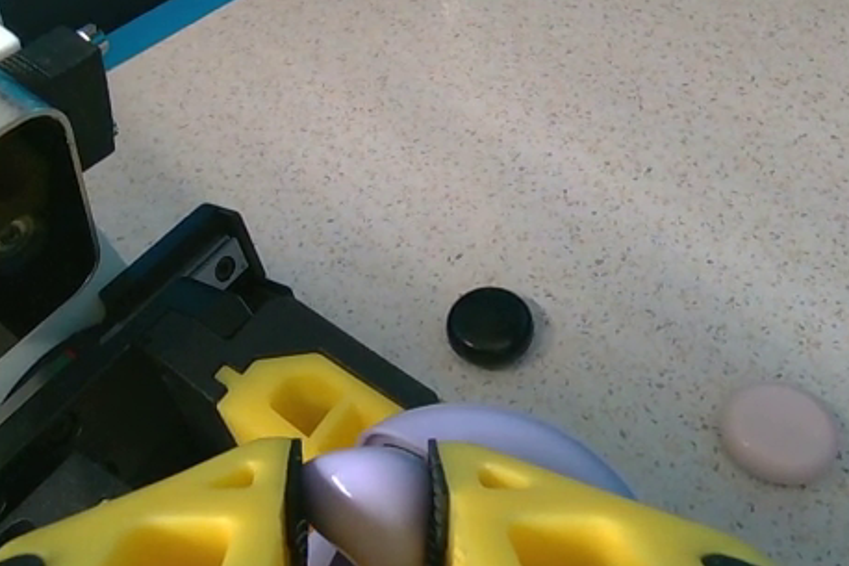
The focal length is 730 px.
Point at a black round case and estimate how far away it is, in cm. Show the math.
Location: (488, 327)
Edges: (445, 327), (532, 327)
Span in pixels = 532 − 445 = 87 px
Actual span ≈ 4.8 cm
Depth = focal length × actual span ÷ span in pixels = 730 × 4.8 ÷ 87 = 40.3 cm
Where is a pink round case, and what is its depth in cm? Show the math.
Location: (779, 435)
Edges: (780, 383), (780, 485)
Span in pixels = 485 − 383 = 102 px
Actual span ≈ 4.8 cm
Depth = focal length × actual span ÷ span in pixels = 730 × 4.8 ÷ 102 = 34.4 cm
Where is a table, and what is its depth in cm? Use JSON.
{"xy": [651, 91], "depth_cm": 53.0}
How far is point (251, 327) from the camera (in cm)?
13.8
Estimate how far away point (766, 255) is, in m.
0.425
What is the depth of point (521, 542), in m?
0.069
